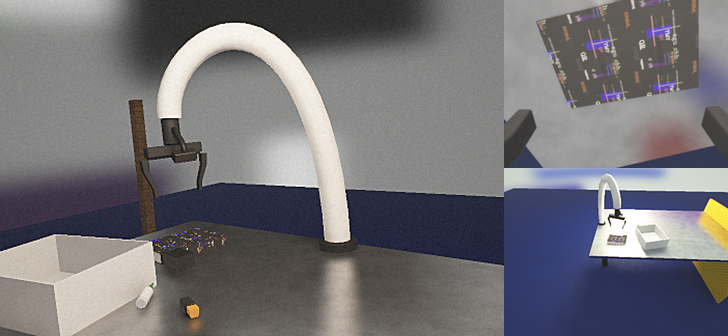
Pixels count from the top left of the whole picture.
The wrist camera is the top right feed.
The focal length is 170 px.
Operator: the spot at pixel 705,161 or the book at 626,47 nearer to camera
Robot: the book at 626,47
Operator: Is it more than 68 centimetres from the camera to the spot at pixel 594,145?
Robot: no
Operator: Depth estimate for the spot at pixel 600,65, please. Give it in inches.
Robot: roughly 8.4 inches
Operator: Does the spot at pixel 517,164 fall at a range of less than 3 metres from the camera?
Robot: yes
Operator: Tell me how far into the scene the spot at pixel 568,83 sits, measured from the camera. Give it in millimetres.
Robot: roughly 227 millimetres
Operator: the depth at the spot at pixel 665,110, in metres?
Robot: roughly 0.276 metres
